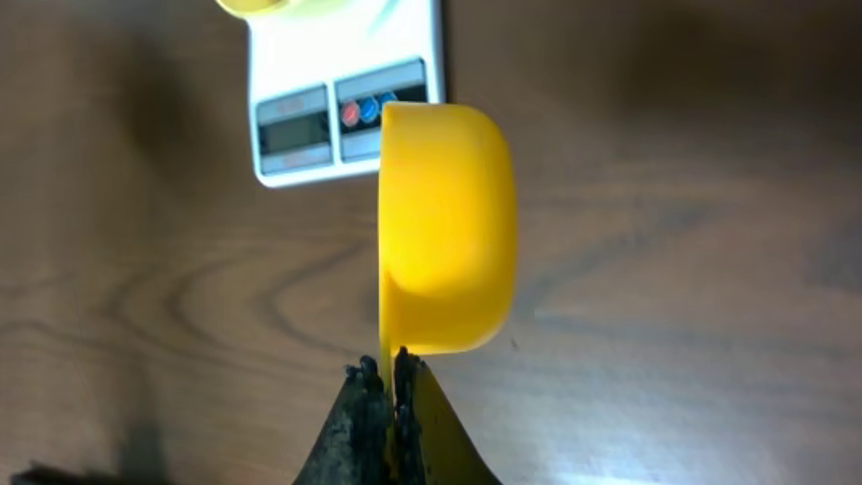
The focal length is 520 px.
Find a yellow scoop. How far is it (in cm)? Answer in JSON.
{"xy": [447, 211], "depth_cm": 9.9}
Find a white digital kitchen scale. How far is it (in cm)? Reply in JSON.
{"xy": [345, 61], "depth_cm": 34.3}
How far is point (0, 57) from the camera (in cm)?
69.5
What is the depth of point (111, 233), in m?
0.510
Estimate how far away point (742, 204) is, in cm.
23.8
